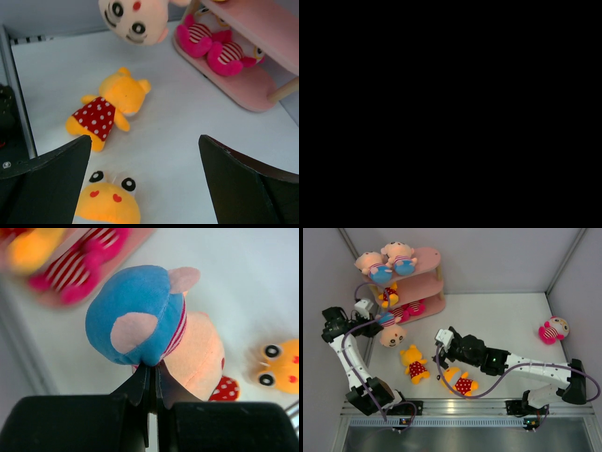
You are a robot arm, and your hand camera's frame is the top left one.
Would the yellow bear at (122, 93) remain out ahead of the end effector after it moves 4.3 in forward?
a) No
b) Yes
b
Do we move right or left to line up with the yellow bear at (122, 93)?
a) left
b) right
a
